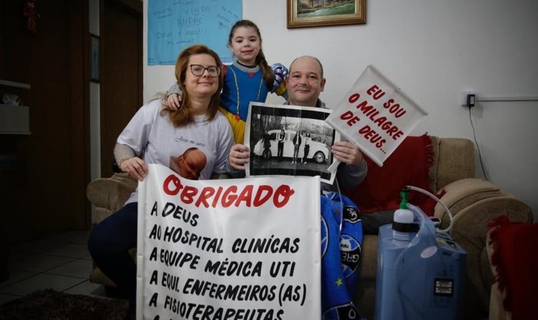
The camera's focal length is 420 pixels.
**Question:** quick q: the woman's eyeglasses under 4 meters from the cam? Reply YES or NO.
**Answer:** YES

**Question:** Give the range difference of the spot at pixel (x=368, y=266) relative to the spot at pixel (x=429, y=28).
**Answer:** around -0.71 meters

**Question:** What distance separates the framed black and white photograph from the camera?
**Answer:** around 1.76 meters

